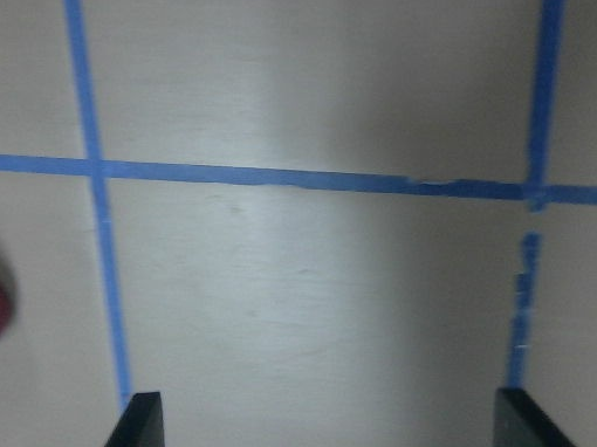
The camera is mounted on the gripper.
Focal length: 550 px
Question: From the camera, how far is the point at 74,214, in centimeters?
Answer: 33.5

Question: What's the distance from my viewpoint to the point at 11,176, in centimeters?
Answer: 33.1

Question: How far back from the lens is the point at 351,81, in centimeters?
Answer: 28.3

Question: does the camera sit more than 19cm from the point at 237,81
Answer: yes

